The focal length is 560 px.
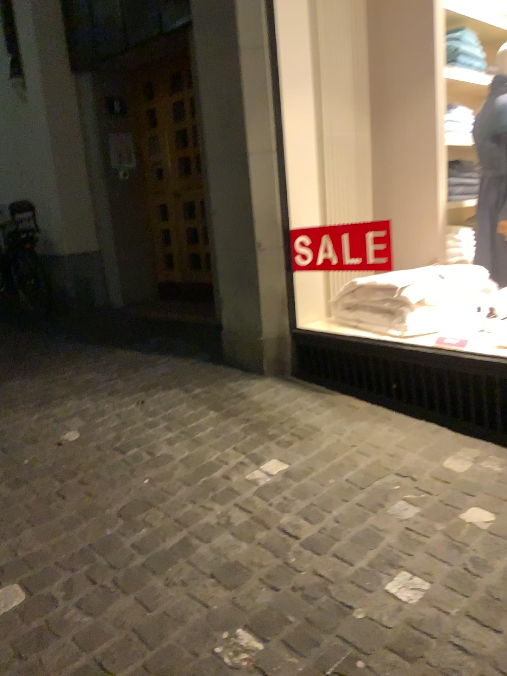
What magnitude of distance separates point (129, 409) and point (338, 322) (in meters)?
1.28

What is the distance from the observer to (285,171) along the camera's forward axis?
3252 millimetres

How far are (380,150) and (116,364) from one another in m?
2.30

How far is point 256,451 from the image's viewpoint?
8.34 ft

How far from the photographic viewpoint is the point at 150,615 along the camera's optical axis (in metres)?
1.62

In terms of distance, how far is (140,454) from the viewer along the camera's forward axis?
2.59 metres

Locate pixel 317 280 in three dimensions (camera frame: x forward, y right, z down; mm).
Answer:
(3406, 390, -306)

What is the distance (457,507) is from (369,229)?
1.48 m

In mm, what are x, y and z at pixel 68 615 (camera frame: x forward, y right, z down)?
(1636, -533, 826)

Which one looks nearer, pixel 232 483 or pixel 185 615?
pixel 185 615

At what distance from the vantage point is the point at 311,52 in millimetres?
3334

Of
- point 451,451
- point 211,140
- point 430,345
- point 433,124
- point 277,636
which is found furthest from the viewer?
point 433,124

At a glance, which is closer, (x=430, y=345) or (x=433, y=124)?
(x=430, y=345)

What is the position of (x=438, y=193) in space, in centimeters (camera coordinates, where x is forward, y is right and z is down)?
(365, 120, -89)

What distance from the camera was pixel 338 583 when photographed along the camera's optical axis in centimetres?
170

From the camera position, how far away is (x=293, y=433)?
8.83ft

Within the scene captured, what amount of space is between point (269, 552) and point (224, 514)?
28 cm

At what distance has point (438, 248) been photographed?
3.71 metres

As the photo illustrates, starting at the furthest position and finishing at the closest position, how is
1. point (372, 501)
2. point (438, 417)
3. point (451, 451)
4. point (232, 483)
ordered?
point (438, 417) > point (451, 451) > point (232, 483) > point (372, 501)

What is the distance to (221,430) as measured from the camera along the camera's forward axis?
277cm

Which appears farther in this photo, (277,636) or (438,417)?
(438,417)

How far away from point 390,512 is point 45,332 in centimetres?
370

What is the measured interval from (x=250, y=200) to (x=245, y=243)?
9.7 inches
